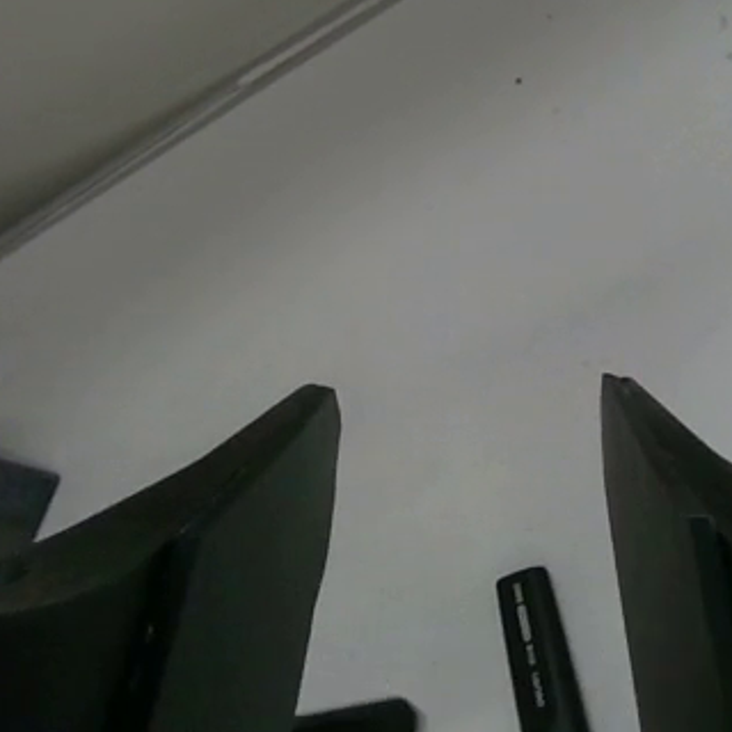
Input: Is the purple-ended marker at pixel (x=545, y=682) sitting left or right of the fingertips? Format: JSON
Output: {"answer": "right"}
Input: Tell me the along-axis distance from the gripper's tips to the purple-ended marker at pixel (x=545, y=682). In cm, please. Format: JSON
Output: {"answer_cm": 2.3}
